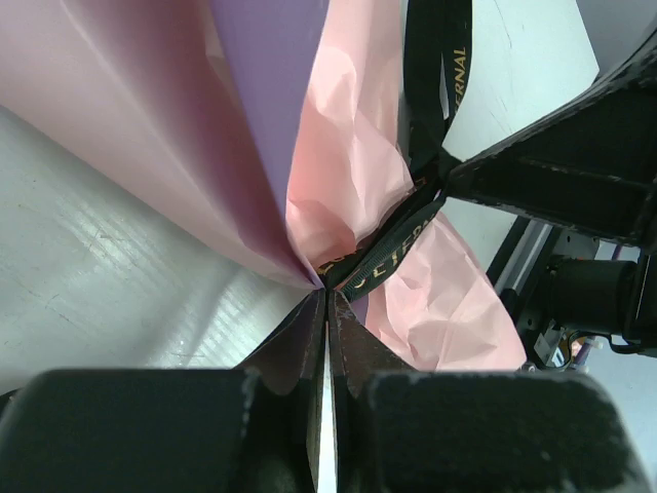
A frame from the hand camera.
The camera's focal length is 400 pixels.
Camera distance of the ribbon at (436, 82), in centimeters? 26.7 centimeters
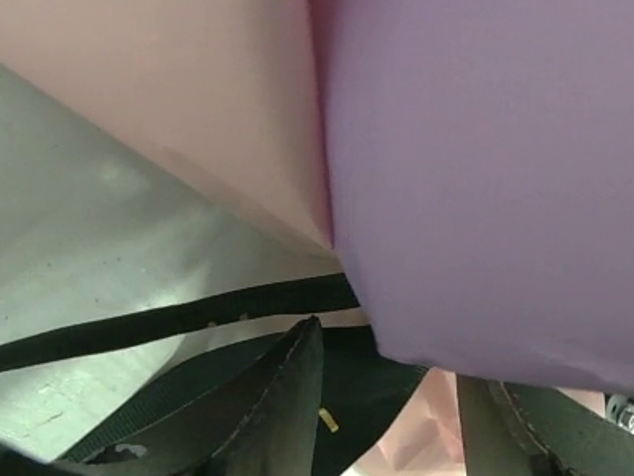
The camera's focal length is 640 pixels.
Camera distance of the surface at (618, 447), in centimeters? 7.0 centimeters
